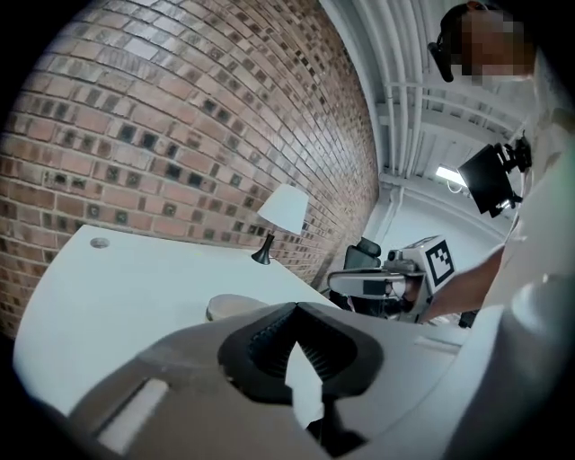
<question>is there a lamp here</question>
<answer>Yes</answer>
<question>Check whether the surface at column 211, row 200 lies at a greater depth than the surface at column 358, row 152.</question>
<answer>No</answer>
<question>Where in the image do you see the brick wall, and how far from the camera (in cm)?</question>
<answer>column 180, row 135, 29 centimeters</answer>
